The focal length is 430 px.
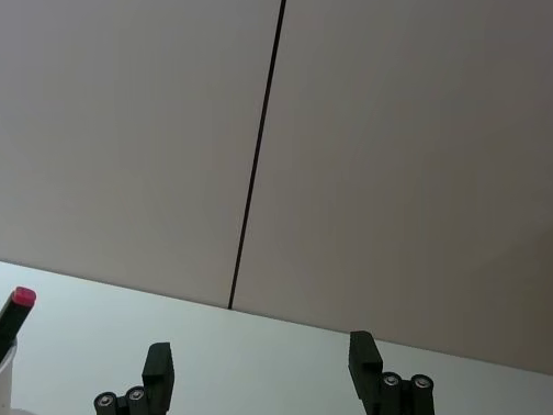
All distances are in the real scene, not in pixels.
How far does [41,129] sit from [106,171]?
7.9 cm

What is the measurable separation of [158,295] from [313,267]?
0.609 feet

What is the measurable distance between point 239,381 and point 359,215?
207 millimetres

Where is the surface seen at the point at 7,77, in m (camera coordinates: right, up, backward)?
(-0.269, 0.130, -0.417)

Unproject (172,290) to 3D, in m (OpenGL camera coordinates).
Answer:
(-0.125, -0.100, -0.511)

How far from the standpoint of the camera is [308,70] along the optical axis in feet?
1.30

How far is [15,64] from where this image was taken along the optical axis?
0.41 meters

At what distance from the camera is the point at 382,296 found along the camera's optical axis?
49.4cm

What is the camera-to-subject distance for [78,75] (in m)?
0.41

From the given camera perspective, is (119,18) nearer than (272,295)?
Yes

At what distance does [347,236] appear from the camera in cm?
46.5

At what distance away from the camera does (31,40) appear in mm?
401

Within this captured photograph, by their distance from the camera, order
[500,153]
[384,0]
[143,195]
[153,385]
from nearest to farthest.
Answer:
[153,385], [384,0], [500,153], [143,195]

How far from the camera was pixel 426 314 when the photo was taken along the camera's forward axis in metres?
0.50

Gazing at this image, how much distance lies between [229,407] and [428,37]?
37.2 centimetres

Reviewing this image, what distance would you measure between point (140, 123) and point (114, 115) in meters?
0.03

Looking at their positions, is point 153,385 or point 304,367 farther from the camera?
point 304,367

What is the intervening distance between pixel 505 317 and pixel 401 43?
12.72 inches

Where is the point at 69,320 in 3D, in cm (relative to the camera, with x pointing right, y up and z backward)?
(-22.0, -12.0, -44.1)

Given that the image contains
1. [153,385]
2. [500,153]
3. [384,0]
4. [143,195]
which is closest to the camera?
[153,385]

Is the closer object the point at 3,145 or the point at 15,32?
the point at 15,32

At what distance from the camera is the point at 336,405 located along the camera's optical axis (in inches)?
16.69

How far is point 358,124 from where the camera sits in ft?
1.36
